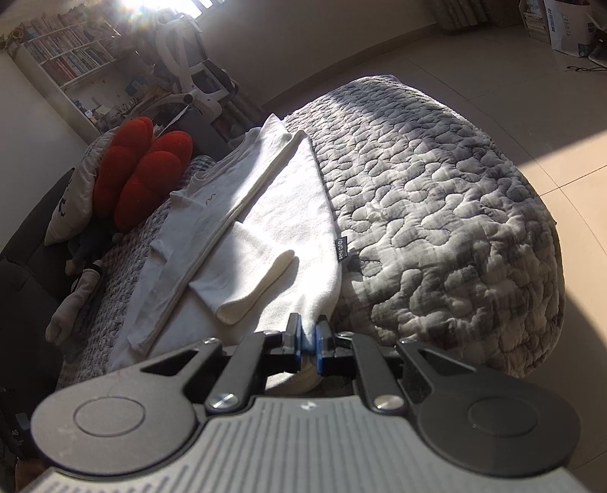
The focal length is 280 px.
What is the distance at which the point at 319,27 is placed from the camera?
1.677 m

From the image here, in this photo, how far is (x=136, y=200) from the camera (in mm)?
665

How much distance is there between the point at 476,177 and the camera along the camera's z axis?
0.610 feet

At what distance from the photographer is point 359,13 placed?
155.4 centimetres

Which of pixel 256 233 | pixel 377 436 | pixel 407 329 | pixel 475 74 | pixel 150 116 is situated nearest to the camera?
pixel 377 436

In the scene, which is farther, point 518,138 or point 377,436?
point 518,138

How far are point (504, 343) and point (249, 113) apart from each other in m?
2.297

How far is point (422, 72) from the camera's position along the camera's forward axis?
1251 millimetres

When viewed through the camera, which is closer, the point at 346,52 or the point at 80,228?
the point at 80,228

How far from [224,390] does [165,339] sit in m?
0.251

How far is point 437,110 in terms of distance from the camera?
26.3cm

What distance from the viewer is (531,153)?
594mm

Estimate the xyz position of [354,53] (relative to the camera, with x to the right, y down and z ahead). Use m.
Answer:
(0.384, -1.583, 1.822)

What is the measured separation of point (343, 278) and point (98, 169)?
0.919 m

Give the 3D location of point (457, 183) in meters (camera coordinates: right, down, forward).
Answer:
(0.114, -0.052, 0.187)

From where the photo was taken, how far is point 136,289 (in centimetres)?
40.4

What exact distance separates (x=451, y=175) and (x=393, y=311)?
4.64 inches
